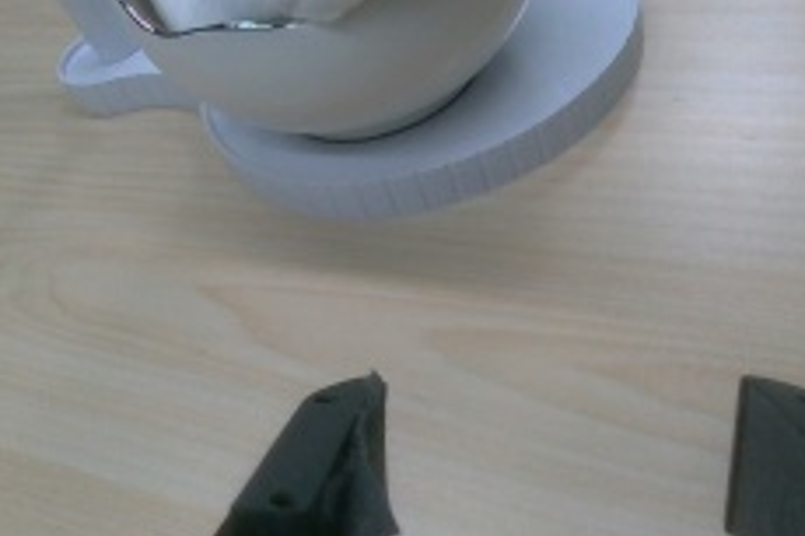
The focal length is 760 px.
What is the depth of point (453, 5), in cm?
20.0
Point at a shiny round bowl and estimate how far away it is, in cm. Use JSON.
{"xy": [344, 78], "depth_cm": 20.6}
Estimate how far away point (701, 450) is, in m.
0.17
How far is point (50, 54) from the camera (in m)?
0.37
